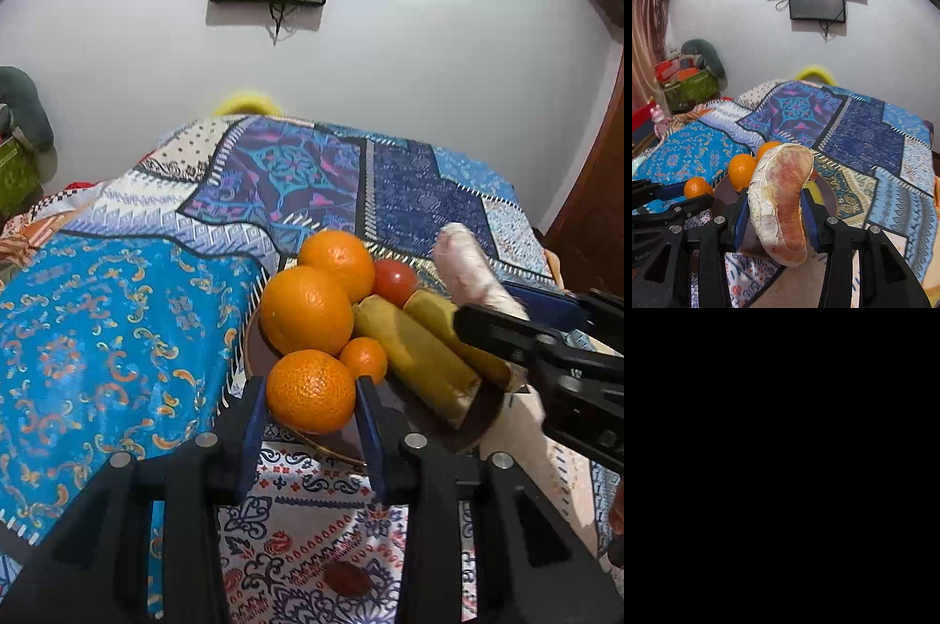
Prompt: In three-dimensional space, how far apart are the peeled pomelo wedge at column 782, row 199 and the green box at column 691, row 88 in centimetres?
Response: about 139.6 cm

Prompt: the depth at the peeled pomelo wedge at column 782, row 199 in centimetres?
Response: about 10.8 cm

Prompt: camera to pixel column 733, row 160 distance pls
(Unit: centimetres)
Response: about 21.4 cm

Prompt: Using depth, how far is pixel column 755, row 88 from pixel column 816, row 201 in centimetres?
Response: about 39.4 cm

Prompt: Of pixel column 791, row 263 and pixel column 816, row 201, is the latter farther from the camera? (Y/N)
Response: Y

